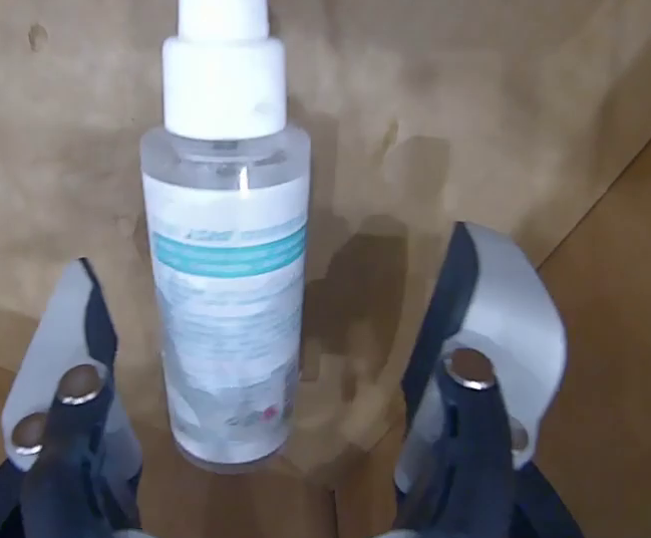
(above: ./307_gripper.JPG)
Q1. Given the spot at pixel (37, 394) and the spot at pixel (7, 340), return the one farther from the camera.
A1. spot at pixel (7, 340)

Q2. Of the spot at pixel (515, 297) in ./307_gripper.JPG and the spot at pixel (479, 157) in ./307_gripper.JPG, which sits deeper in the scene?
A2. spot at pixel (479, 157) in ./307_gripper.JPG

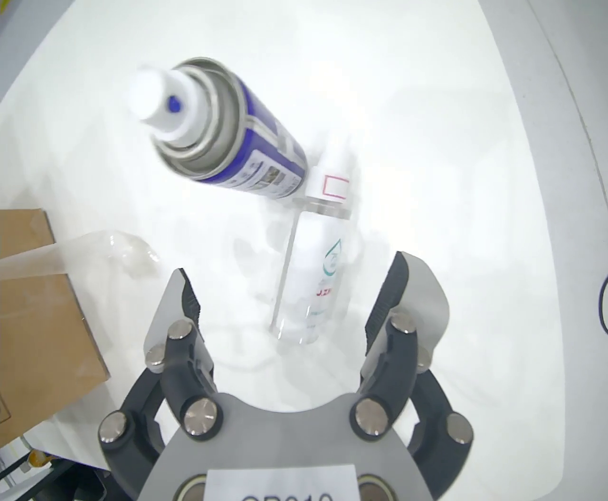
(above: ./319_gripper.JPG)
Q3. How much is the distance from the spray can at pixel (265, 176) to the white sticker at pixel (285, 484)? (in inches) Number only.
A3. 4.4

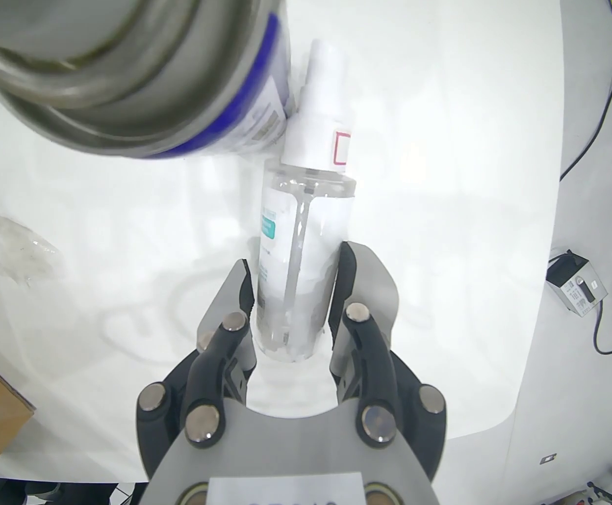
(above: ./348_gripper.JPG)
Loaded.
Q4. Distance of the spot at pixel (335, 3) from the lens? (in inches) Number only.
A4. 3.8

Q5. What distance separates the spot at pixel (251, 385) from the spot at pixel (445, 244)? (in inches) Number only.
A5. 7.3

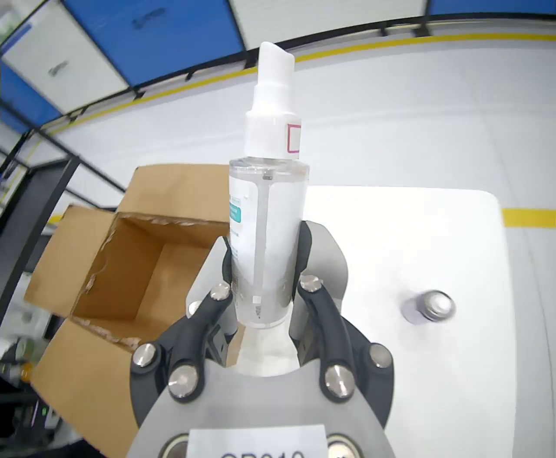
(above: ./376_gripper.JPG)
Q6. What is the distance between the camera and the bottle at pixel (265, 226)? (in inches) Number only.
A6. 3.8

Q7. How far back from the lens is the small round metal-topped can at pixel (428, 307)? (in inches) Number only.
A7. 11.3

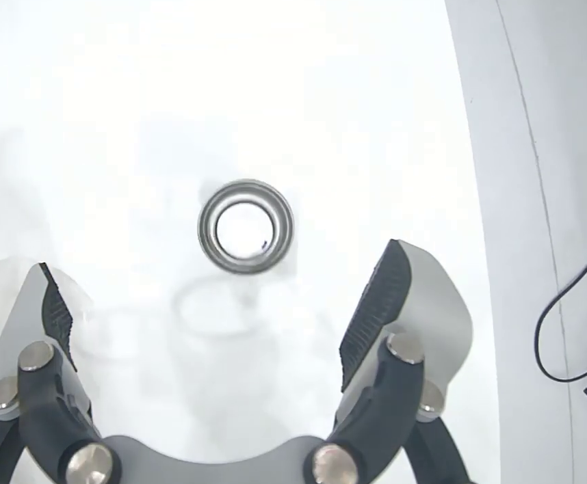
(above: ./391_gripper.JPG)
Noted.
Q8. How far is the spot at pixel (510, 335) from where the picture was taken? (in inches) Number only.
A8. 35.7

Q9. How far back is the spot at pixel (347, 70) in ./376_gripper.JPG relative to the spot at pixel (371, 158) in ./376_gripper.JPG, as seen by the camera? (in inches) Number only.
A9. 14.2

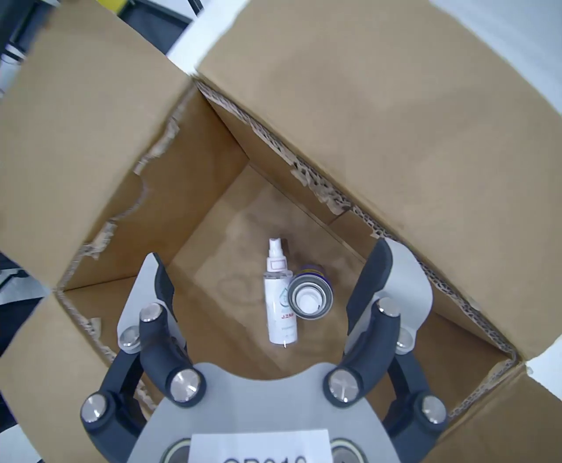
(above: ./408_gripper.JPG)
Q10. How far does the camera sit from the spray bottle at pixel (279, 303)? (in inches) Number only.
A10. 10.4

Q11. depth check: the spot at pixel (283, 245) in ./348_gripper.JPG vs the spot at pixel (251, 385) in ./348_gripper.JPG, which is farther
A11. spot at pixel (251, 385) in ./348_gripper.JPG

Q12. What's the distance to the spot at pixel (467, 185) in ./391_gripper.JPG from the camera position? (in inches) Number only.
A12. 10.1

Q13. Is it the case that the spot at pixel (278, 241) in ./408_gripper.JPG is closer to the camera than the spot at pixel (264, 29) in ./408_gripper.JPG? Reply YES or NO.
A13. NO

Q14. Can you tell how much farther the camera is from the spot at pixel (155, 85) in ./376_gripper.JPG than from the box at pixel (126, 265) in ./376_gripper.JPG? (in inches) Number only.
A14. 74.9

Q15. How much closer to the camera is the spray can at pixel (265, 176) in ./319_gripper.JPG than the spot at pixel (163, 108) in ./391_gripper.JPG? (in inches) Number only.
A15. 4.2

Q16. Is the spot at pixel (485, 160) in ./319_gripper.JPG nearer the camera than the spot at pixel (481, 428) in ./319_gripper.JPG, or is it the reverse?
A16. spot at pixel (485, 160) in ./319_gripper.JPG

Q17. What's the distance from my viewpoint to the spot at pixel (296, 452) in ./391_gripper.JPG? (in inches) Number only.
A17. 2.4

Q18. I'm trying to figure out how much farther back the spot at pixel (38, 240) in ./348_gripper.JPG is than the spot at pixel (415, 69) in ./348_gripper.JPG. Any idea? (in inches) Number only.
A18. 1.1

